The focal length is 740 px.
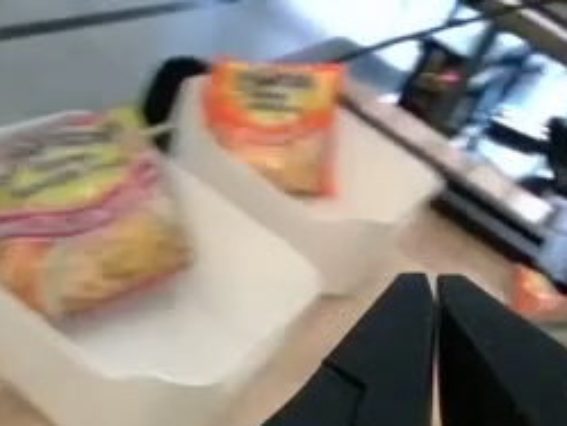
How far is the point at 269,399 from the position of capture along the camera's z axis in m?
0.467

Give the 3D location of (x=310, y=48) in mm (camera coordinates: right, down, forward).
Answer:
(145, -829, 3701)

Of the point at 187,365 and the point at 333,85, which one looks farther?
the point at 333,85

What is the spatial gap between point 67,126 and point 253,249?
0.423ft

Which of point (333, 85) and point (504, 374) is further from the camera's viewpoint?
point (333, 85)

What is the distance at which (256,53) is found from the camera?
11.195 feet

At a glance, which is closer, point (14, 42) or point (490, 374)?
point (490, 374)

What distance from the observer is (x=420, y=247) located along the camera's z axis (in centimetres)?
68.8

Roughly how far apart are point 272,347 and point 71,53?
252.2 cm

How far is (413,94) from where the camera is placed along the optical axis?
274.8 cm

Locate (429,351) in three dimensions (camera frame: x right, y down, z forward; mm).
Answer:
(16, 15, 78)

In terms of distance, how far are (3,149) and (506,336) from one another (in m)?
0.369

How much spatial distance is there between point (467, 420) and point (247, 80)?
525 millimetres

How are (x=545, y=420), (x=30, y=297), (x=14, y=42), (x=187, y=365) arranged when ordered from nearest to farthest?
(x=545, y=420)
(x=30, y=297)
(x=187, y=365)
(x=14, y=42)

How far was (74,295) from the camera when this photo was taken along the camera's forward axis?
414 millimetres

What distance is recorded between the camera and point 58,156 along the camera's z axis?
0.422m

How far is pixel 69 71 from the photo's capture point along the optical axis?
2.620 m

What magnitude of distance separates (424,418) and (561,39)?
2061 millimetres

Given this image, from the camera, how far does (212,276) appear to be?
476mm

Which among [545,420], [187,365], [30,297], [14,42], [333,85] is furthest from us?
[14,42]

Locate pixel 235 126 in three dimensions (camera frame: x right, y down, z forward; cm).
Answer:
(-3.6, -6.9, 59.2)

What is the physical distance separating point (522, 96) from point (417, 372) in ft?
10.581

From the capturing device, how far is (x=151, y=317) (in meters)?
0.471
